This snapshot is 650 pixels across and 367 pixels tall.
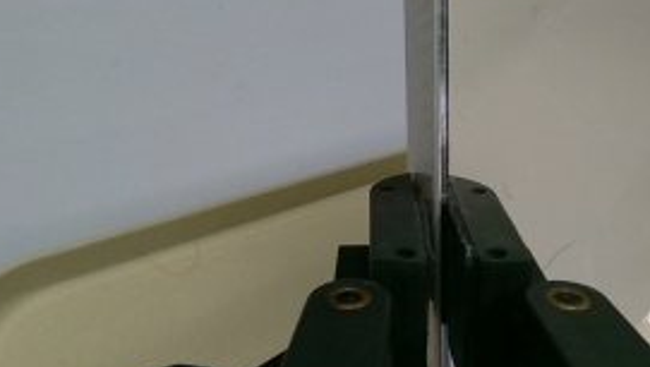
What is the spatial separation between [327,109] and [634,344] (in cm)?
26.1

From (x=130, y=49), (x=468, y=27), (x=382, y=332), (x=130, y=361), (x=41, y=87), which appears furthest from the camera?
(x=130, y=49)

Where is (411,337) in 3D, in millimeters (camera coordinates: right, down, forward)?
(14, 24, 80)

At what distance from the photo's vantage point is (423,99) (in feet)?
0.321

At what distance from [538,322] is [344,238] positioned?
17.9cm

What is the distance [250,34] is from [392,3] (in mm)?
139

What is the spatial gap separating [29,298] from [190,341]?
0.055 m

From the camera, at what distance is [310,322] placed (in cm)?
6.8

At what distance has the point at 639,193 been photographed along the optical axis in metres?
0.163

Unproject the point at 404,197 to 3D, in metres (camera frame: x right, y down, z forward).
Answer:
(0.016, 0.003, 0.105)

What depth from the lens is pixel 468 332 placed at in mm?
78

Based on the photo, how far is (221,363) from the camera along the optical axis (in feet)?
0.624

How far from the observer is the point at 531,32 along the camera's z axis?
0.453 feet

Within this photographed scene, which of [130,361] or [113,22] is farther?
[113,22]

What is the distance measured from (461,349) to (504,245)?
0.060 ft

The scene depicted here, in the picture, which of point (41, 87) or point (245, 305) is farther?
point (41, 87)

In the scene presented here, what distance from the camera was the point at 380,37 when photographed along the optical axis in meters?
0.381

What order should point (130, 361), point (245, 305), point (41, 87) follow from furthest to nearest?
point (41, 87)
point (245, 305)
point (130, 361)

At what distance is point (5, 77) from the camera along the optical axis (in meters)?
0.264

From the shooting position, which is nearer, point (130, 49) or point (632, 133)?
point (632, 133)

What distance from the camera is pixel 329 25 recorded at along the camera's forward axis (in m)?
0.373

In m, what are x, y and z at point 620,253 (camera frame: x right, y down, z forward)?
(0.100, 0.023, 0.164)

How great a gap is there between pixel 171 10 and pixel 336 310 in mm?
303
